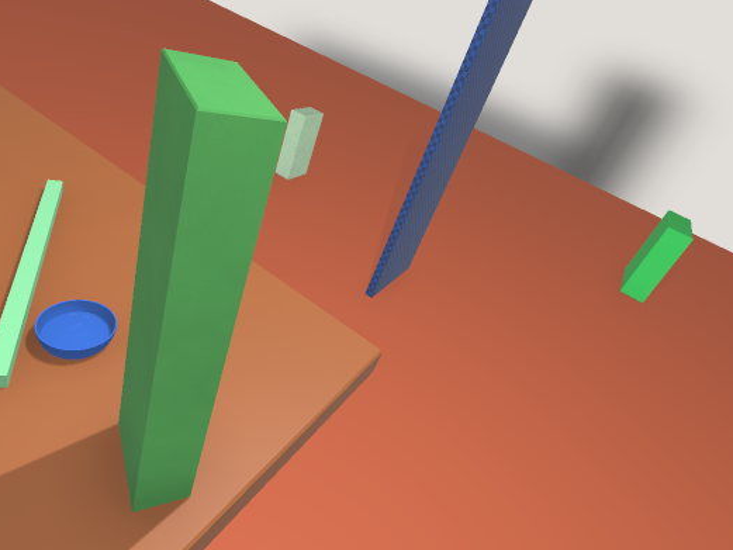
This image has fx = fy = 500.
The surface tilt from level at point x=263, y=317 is 0°.
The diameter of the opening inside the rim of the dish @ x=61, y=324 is 5 cm.
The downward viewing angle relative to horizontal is 33°.
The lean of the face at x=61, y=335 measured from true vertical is 90°.
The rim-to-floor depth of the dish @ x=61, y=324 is 1 cm.
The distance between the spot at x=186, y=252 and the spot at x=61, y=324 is 23 cm.
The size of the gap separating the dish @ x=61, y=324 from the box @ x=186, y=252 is 6 cm.
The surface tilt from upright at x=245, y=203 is 0°.
